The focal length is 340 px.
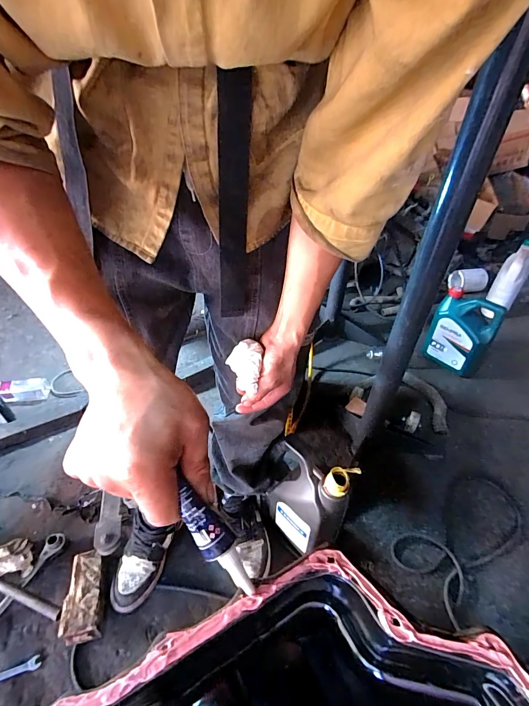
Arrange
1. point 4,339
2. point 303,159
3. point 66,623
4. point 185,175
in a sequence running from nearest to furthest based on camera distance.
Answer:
1. point 303,159
2. point 185,175
3. point 66,623
4. point 4,339

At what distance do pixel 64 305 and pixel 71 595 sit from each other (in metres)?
0.750

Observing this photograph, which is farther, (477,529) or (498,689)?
(477,529)

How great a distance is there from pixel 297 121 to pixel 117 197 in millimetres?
218

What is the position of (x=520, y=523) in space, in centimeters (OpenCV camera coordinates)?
(68.4, 45.7, 89.9)

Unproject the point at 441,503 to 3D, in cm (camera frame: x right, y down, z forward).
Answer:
(49.4, 42.1, 94.2)

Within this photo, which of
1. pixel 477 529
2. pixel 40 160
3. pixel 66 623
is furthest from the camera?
pixel 477 529

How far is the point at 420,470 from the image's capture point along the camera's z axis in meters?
0.991

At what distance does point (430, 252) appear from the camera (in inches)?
24.63

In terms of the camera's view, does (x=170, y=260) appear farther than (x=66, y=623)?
No

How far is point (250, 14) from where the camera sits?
0.629 feet

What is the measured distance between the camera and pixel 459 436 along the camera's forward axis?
1.135m

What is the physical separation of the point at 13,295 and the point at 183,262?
5.530 feet

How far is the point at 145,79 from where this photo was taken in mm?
326

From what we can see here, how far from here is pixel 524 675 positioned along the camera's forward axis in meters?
0.207

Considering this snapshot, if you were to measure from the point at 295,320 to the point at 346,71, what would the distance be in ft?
0.844

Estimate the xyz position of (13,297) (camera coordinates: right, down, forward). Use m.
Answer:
(-1.227, -0.264, 1.706)

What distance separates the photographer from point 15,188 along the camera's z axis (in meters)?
0.253

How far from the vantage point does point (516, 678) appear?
0.207 meters

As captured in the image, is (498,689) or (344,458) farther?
(344,458)

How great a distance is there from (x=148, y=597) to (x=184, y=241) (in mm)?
761

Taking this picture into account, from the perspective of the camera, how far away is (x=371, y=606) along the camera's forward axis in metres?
0.242

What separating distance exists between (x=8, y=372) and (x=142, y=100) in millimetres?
1377
